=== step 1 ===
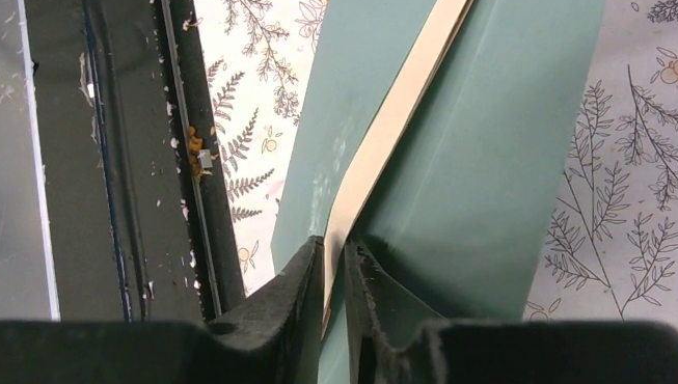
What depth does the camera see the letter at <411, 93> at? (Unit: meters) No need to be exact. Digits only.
0.11

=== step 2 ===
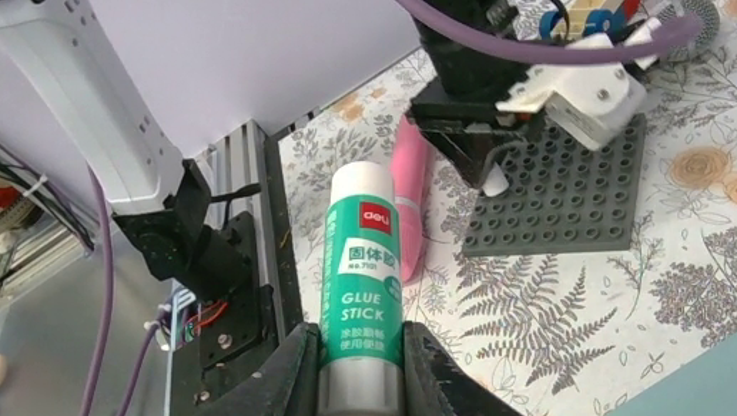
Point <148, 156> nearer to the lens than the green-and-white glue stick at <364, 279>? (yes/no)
no

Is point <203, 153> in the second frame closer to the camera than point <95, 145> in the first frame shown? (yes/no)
no

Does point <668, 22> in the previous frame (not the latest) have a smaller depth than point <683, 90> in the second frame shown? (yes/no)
yes

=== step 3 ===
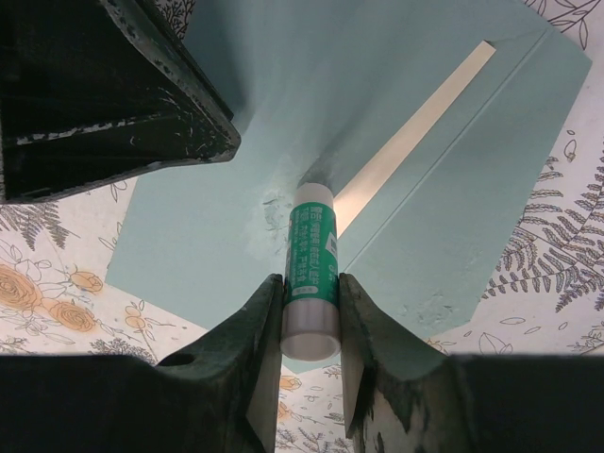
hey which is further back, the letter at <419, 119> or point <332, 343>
letter at <419, 119>

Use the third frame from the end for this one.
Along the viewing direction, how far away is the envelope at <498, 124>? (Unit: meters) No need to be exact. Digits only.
0.10

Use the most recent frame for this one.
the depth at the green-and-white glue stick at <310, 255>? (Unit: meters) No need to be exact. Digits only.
0.14

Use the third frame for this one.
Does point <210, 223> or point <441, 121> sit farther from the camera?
point <210, 223>

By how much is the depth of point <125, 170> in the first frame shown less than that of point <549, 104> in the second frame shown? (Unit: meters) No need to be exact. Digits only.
0.06

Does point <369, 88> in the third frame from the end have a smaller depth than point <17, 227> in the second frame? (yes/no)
yes

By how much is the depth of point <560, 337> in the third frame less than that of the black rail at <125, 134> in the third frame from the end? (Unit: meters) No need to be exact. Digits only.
0.11

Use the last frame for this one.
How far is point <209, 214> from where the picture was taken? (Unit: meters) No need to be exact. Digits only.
0.20

